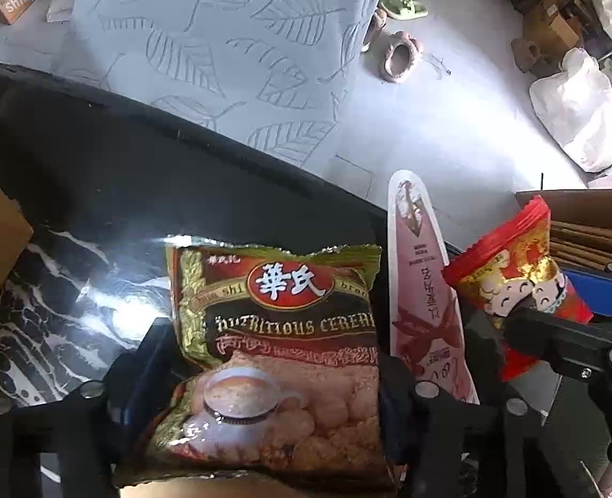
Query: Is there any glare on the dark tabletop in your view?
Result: Yes, a bright patch of light reflects off the glossy surface on the left.
Query: How much deeper does the spot at x=419, y=194 sit in the image than the black marble table located at x=59, y=271 in inches?
Result: 1.5
Query: Guess how far the spot at x=129, y=357 is from the lens. Measure in inches.
Result: 3.1
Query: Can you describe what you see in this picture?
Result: Your gripper is at a bag of nutritious cereal over a glossy black table with white veining, with a pink package and a small red and gold packet to the right, and a pale floor with shoes beyond.
Query: Find the depth of the spot at x=329, y=96. Measure in inches.
Result: 15.4
Query: Please determine how far apart the spot at x=8, y=171 and the black marble table located at x=59, y=271 are. Measure in inches.
Result: 2.4
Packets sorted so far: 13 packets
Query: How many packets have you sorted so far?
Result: You have sorted 13 packets so far.
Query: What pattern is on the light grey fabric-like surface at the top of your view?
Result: It has a pattern of large outlined leaves.
